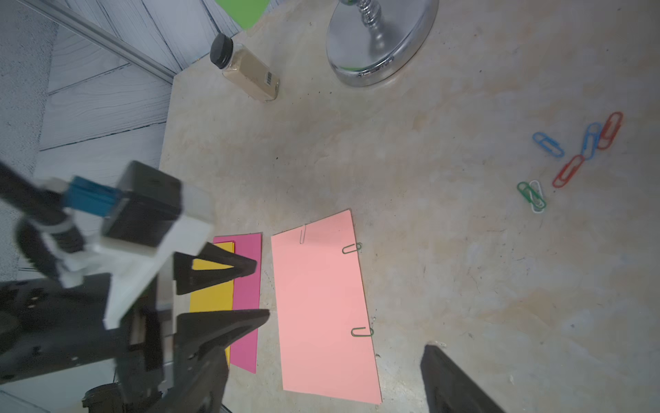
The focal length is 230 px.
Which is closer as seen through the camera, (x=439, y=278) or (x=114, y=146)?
(x=439, y=278)

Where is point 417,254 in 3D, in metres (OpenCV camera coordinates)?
(0.098, 0.035, 0.249)

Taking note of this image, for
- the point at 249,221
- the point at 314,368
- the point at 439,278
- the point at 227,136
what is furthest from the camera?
the point at 227,136

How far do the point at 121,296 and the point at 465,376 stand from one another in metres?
0.170

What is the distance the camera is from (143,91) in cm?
65.6

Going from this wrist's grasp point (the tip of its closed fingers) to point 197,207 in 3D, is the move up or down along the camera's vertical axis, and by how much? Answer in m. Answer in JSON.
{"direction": "up", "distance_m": 0.056}

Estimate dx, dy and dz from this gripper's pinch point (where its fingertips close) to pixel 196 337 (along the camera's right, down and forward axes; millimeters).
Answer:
(-85, 20, 55)

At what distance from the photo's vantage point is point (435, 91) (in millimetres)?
259

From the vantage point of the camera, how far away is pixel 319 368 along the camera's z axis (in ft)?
0.983

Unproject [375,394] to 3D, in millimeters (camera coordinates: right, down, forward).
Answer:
(55, 180, 256)

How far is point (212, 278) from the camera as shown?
22.3cm

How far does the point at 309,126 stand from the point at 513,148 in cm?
25.9

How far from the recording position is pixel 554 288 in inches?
7.36

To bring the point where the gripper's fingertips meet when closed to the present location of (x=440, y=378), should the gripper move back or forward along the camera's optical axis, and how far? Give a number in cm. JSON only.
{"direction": "back", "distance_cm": 1.7}

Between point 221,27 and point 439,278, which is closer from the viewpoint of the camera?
point 439,278

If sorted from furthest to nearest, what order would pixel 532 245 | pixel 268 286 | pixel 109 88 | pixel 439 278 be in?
pixel 109 88 → pixel 268 286 → pixel 439 278 → pixel 532 245

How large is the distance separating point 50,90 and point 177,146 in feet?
0.867

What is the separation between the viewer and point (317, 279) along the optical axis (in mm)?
317

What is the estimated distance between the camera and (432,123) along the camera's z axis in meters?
0.256

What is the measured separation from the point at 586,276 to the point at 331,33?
1.229 feet

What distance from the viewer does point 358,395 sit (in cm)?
26.7

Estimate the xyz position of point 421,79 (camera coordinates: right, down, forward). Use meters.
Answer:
(0.112, -0.152, 0.269)

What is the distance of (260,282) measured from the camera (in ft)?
1.246

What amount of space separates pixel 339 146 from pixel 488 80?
0.570 feet

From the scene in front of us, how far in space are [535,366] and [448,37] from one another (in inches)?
12.17

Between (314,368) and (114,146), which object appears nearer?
(314,368)

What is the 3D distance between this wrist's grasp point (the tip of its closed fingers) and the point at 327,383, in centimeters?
24.1
